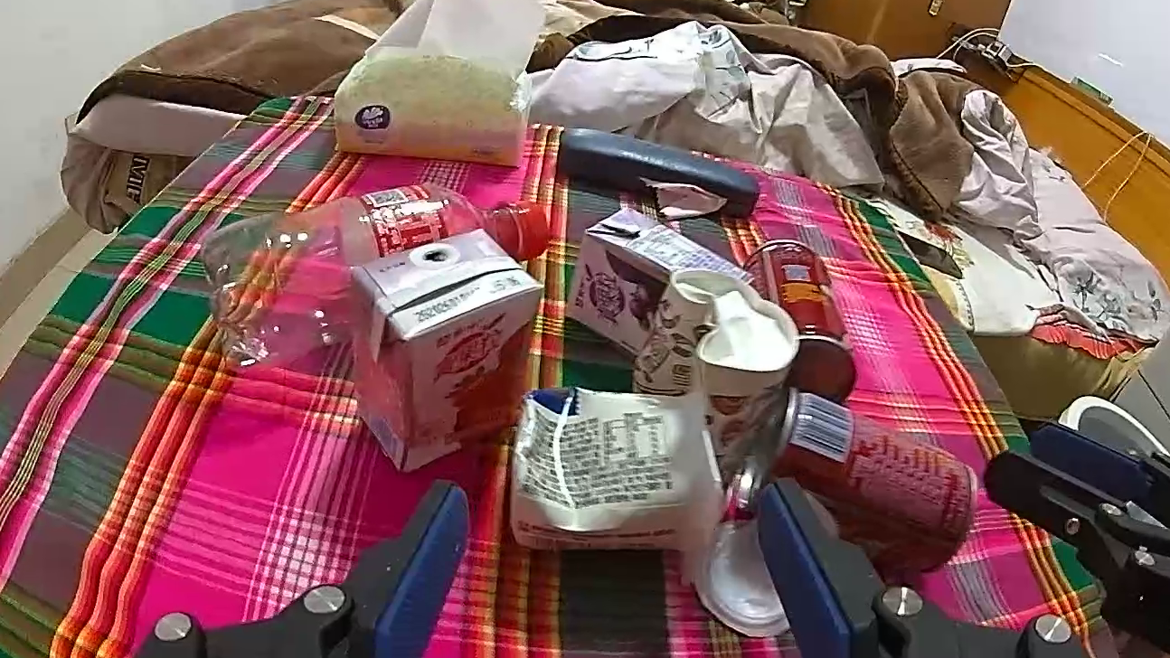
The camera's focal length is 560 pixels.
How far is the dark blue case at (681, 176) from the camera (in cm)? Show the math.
True size ≈ 14.4 cm
Edge pixels: (557, 155), (758, 189)
Size in the image = √((758 - 557)² + (189 - 155)²) = 204 px
Distance = focal length · true size / size in the image = 560 · 14.4 / 204 = 39.5 cm
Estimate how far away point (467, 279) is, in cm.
15.9
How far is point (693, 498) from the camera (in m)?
0.15
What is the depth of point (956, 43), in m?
1.49
